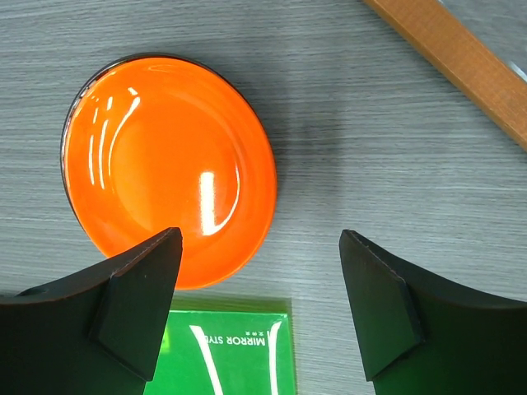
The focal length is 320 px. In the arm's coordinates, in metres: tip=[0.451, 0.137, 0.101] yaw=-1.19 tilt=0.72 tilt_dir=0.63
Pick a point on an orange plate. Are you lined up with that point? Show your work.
Orange plate: pixel (165, 147)
Spot straight below the gripper: (276, 213)
Gap right in the image ≈ -0.079 m
Gap up in the image ≈ 0.038 m
Image right, in the arm's axes = (cos(yaw), sin(yaw)) = (cos(-1.19), sin(-1.19)) = (0.372, -0.928)
Image up, in the arm's axes = (-sin(yaw), cos(yaw)) = (0.928, 0.372)
Move = gap right × image right + gap up × image up = -0.079 × (0.372, -0.928) + 0.038 × (0.928, 0.372) = (0.006, 0.087) m
Goal = tip + move = (0.451, 0.137) + (0.006, 0.087) = (0.457, 0.224) m
Length of the move = √(0.006² + 0.087²) = 0.087 m
Lined up (within 0.02 m)? 0.087 ≥ 0.02, so no
